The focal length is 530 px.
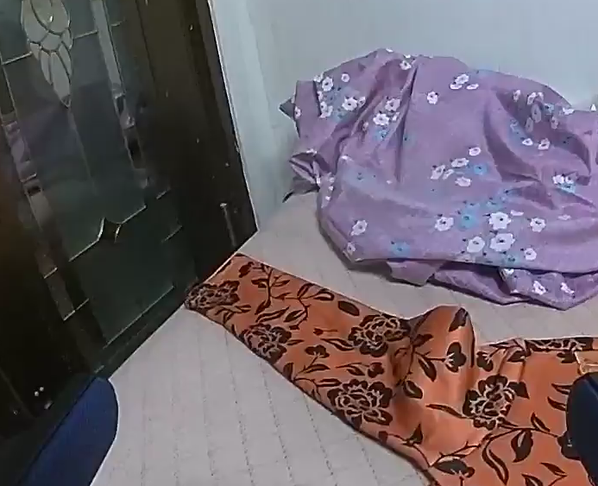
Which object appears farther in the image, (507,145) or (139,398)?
(507,145)

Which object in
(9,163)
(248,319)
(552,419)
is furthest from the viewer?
(9,163)

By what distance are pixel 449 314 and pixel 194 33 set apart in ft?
2.939

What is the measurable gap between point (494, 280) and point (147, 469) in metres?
0.447

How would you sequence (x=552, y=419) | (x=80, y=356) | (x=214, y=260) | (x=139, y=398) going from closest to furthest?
(x=552, y=419) < (x=139, y=398) < (x=80, y=356) < (x=214, y=260)

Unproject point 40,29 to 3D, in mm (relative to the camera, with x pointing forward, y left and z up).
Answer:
(788, 456, 362)

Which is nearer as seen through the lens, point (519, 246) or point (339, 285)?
point (519, 246)

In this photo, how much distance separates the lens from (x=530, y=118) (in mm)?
722

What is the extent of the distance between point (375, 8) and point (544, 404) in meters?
0.862

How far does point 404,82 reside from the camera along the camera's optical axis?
0.863 metres

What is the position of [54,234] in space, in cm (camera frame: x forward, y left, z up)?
(88.8, 44.3, 1.2)

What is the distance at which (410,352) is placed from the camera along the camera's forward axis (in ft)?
1.679

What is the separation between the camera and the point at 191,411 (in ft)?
1.759

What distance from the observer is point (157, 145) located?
108.1 cm

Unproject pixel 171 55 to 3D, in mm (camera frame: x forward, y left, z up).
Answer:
(1068, 280, 399)

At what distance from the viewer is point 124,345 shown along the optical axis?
1.050 meters

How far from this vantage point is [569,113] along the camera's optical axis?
0.667 m

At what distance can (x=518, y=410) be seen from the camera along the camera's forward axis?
0.451 m

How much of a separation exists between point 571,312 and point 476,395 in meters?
0.191

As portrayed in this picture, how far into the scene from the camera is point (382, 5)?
1008mm

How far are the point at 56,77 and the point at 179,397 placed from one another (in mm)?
615

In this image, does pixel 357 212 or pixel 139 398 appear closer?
pixel 139 398

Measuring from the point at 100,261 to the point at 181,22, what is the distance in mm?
538
